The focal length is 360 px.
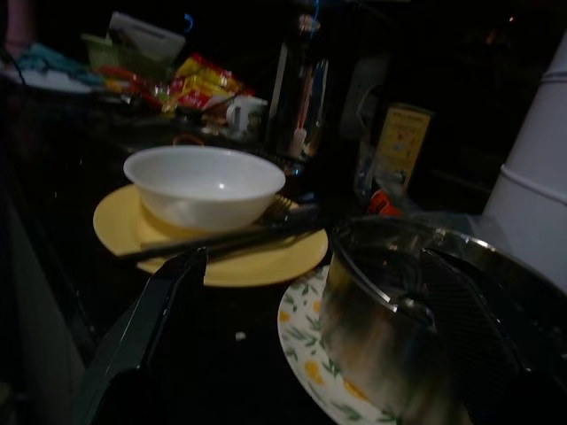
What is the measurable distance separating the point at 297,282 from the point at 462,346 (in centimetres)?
20.0

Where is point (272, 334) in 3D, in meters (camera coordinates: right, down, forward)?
(-0.008, 0.085, 0.235)

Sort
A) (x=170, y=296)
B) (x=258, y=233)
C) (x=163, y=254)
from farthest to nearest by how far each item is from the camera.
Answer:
(x=258, y=233), (x=163, y=254), (x=170, y=296)

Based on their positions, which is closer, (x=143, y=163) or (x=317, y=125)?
(x=143, y=163)

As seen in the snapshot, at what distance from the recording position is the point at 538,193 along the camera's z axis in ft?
1.12

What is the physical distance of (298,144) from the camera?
0.53 metres

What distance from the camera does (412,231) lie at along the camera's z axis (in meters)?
0.28

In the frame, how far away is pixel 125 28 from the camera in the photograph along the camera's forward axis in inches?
31.84

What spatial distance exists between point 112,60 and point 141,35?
92mm

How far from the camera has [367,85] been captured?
0.51 meters

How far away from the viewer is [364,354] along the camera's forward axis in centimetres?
19.1

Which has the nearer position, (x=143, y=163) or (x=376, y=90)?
(x=143, y=163)

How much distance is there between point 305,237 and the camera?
0.35m

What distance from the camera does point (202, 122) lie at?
63.5 cm

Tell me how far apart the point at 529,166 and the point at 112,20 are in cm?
84.8

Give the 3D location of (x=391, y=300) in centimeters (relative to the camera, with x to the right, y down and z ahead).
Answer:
(5.3, 4.7, 17.7)

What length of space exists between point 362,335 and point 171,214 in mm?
186

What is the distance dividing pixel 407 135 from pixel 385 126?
0.118ft

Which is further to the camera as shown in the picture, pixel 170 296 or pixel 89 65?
pixel 89 65

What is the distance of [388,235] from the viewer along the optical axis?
28.6 cm

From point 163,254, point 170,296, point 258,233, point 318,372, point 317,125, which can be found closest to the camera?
point 170,296

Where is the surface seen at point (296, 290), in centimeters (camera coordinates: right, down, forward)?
(0.9, 6.4, 26.9)

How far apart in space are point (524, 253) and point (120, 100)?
0.74 meters
